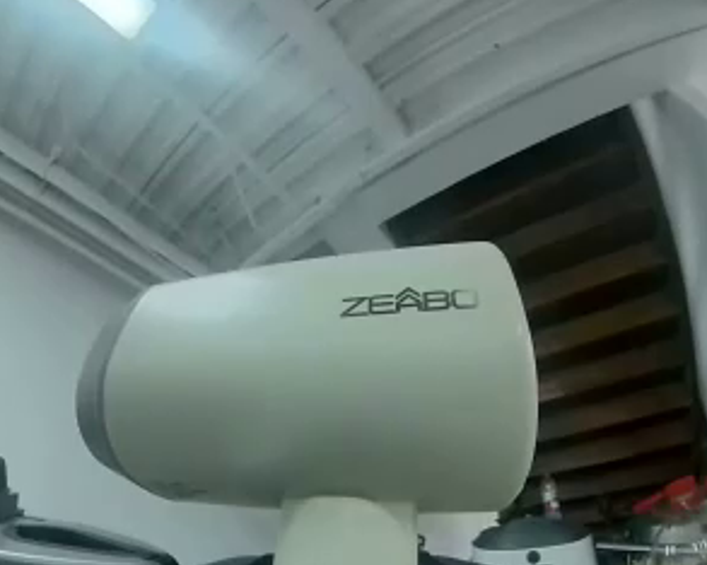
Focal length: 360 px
Q: What's the distance from my viewpoint to the point at (478,76) in meters? Use a full sentence.
A: The depth of the point at (478,76) is 1.46 metres.
Q: Let me know the depth of the hair dryer near (322,377). I need it in meters. Use a full sentence.
A: The range from the camera to the hair dryer near (322,377) is 0.08 metres.
Q: At what distance from the camera does the point at (49,153) appear in meters? Use a full sentence.
A: The distance between the camera and the point at (49,153) comes out to 1.61 metres.
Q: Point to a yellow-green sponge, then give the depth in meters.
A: I can't find the yellow-green sponge in this picture.
